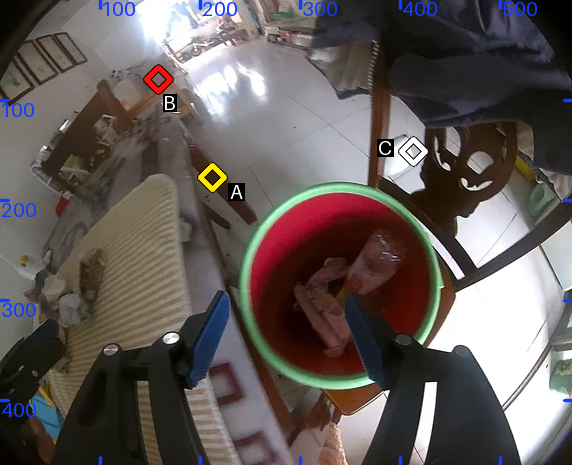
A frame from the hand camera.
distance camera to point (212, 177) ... 0.774 metres
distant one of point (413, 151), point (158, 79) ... Point (158, 79)
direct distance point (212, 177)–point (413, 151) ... 1.081 metres
